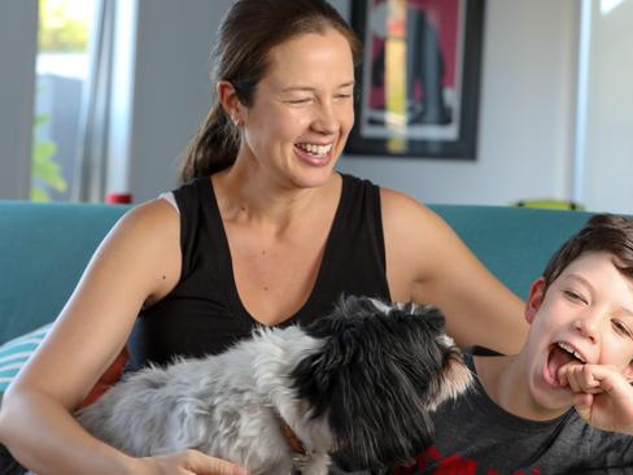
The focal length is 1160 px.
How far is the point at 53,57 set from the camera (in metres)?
5.72

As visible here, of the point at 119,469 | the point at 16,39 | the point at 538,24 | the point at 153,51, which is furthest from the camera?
the point at 538,24

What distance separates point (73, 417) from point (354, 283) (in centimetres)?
57

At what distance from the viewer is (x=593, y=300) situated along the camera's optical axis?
1.76 m

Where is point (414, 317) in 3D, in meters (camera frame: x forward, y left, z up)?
(1.62, -0.14, -0.11)

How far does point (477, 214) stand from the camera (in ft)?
8.61

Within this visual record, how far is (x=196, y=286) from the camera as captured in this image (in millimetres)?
2108

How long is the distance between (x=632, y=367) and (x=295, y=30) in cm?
83

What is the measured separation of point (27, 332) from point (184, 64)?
342 centimetres

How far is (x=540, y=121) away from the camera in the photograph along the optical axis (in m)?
7.01

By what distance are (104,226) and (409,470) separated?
52.0 inches

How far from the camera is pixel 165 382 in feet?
5.98

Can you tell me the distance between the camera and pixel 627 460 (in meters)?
1.70

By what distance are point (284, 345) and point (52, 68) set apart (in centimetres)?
439

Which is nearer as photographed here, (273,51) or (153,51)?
(273,51)

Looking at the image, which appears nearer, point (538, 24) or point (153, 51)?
point (153, 51)

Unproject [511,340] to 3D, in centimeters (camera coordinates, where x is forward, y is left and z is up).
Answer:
(214, -36, -19)

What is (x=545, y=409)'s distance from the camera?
6.03 feet

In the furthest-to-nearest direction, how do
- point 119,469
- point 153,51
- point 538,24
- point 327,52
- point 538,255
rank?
point 538,24, point 153,51, point 538,255, point 327,52, point 119,469

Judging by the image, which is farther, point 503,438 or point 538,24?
point 538,24

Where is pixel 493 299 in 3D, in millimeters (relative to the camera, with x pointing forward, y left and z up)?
(2162, -330, -115)

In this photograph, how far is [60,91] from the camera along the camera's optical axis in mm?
5799

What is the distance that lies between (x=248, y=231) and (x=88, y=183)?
3923 mm
